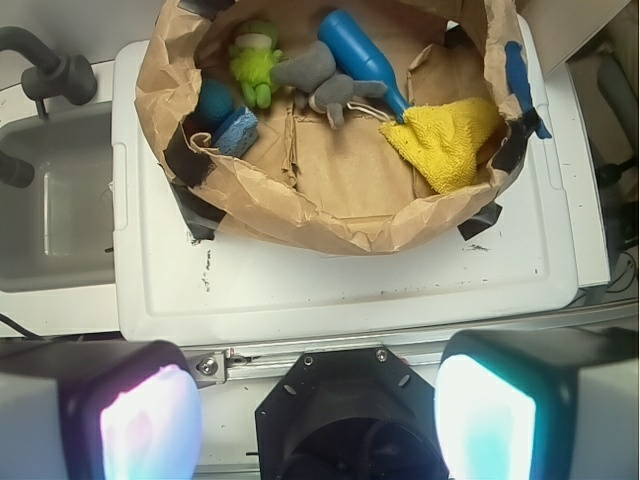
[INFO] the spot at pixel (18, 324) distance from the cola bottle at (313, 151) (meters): Not in view
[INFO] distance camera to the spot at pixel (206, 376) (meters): 0.271
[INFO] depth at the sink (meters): 0.366
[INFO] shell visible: No
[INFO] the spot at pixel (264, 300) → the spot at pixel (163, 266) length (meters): 0.095
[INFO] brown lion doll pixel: Not visible
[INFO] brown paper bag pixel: (329, 225)
